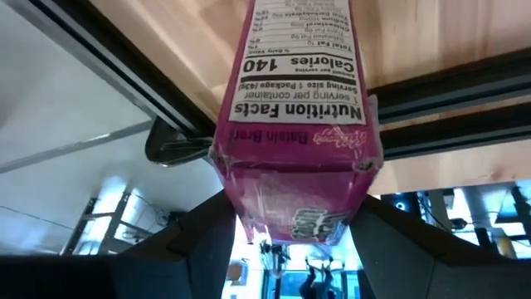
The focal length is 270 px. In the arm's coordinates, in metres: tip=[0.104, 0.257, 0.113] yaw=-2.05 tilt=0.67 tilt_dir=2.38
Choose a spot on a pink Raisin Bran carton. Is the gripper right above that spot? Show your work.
Pink Raisin Bran carton: at (295, 153)
Spot straight below the gripper: (292, 199)
Offset right in the picture ≈ -0.001 m
Offset up in the picture ≈ 0.048 m
Picture right, in the arm's axes = (cos(yaw), sin(yaw)) = (cos(-2.05), sin(-2.05)) = (-0.461, -0.887)
Picture up, in the arm's axes = (-sin(yaw), cos(yaw)) = (0.887, -0.461)
Move = offset right * picture right + offset up * picture up = -0.001 * (-0.461, -0.887) + 0.048 * (0.887, -0.461) = (0.043, -0.021) m
New position = tip + move = (0.104, 0.257) + (0.043, -0.021) = (0.147, 0.236) m
Length of the move = sqrt(0.043^2 + (-0.021)^2) = 0.048 m
Lined up (within 0.02 m)? 0.048 >= 0.02, so no
